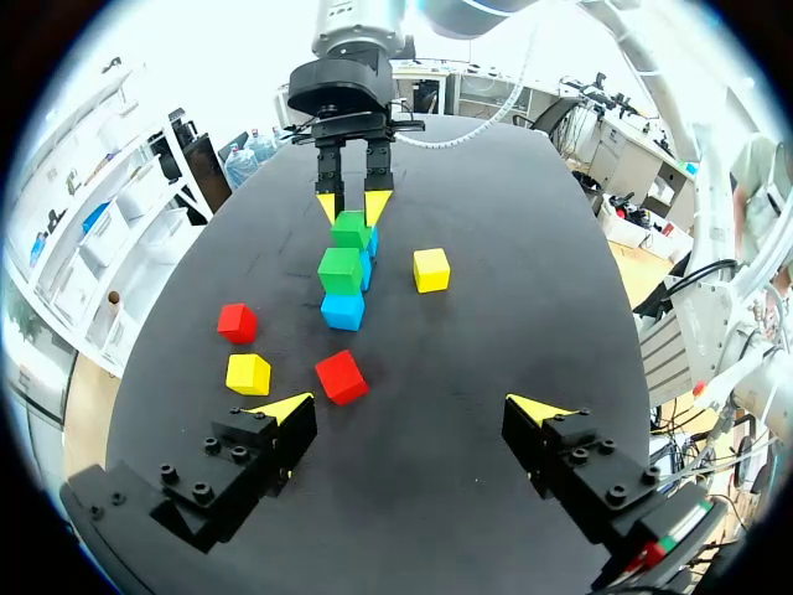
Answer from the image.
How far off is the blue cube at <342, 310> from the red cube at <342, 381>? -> 6.2 cm
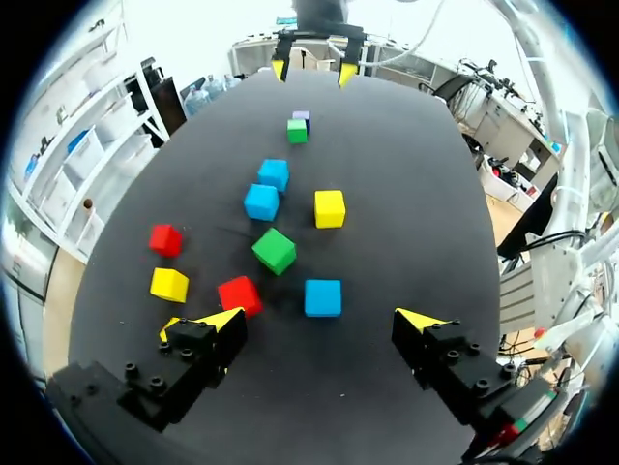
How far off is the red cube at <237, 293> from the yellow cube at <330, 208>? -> 12.6 cm
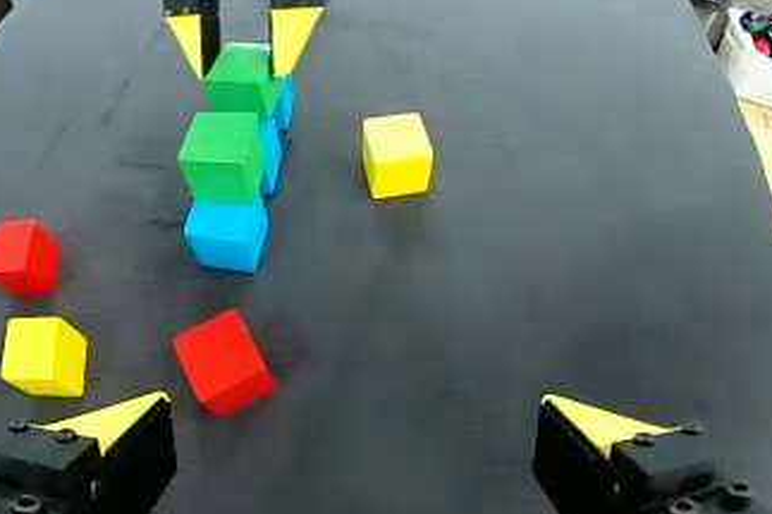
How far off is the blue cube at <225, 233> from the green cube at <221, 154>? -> 3.6 cm
